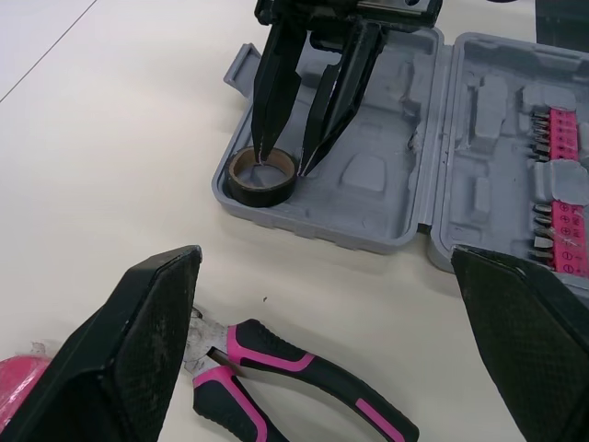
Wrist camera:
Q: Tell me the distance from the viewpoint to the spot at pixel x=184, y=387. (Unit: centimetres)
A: Looks like 16.7 cm.
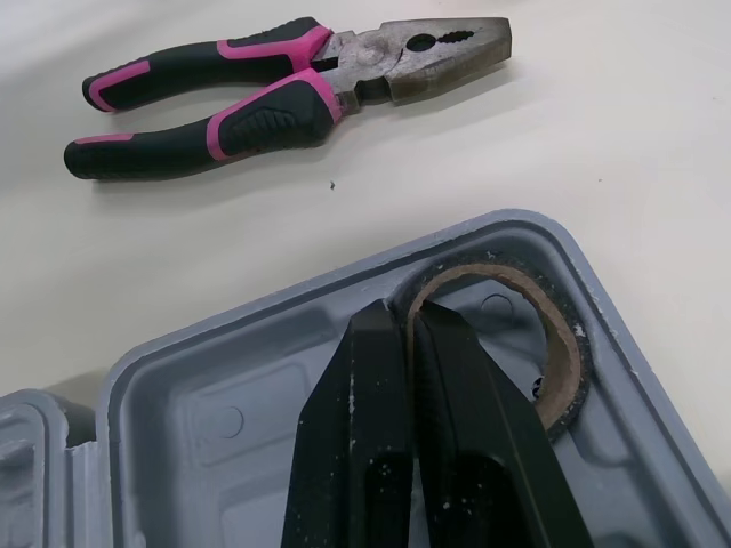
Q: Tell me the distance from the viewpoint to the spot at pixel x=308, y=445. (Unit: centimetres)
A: Looks like 6.1 cm.
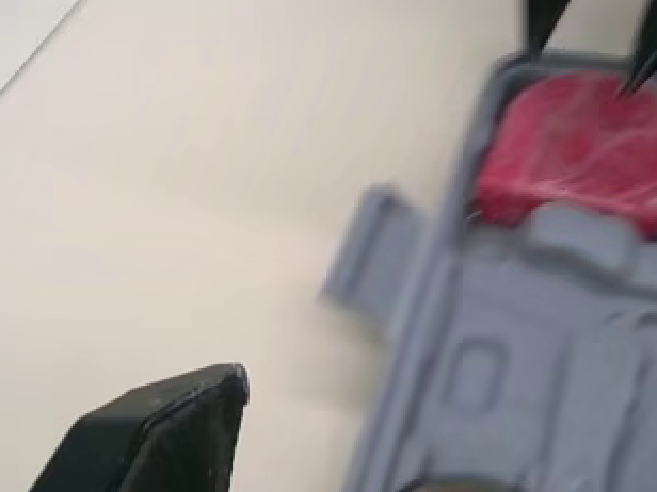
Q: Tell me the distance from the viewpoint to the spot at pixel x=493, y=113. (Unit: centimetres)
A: Looks like 26.3 cm.
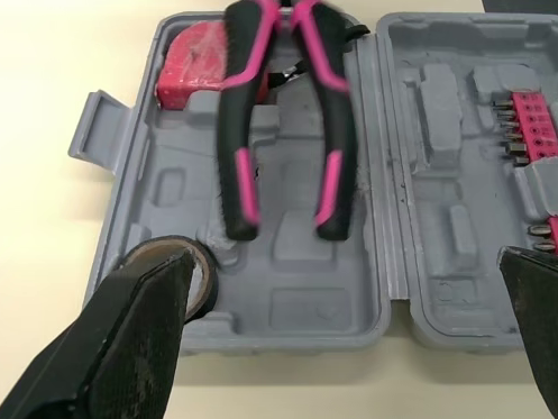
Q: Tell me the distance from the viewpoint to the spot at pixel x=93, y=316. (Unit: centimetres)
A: Looks like 6.7 cm.
